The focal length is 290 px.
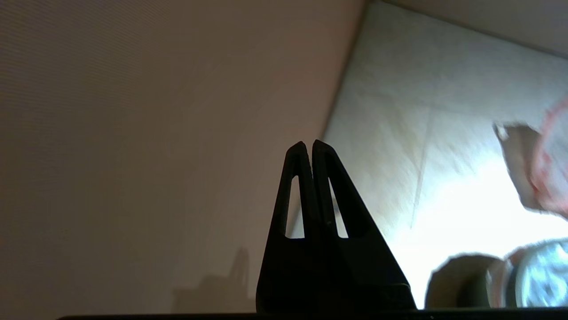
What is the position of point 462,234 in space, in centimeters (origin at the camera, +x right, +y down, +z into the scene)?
(48.4, 18.8, 76.5)

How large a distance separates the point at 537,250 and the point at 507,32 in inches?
37.59

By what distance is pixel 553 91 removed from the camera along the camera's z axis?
0.929 m

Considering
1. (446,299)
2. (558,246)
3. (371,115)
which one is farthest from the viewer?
(371,115)

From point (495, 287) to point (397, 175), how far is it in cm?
42.7

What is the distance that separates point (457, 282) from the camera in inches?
28.17

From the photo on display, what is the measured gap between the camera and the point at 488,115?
919 mm

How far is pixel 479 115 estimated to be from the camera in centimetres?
92.1

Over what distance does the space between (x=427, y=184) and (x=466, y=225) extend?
0.145 metres

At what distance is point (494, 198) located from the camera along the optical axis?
2.613 feet

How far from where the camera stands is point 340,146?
3.034 feet

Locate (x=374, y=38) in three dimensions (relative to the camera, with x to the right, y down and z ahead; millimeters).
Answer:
(361, -497, 1119)

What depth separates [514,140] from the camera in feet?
2.847

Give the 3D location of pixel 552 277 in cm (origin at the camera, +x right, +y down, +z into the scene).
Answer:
(47.3, 19.7, 49.6)

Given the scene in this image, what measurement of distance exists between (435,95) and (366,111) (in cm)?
24.6

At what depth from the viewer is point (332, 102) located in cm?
92.4

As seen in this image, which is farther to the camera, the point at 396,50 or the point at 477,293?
the point at 396,50

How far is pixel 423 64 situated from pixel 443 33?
186mm

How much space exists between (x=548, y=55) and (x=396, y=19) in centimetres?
54.2

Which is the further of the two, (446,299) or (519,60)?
(519,60)

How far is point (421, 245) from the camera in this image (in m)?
0.768

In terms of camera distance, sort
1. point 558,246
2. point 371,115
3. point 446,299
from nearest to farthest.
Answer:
point 558,246, point 446,299, point 371,115

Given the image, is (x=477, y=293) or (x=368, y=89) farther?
(x=368, y=89)
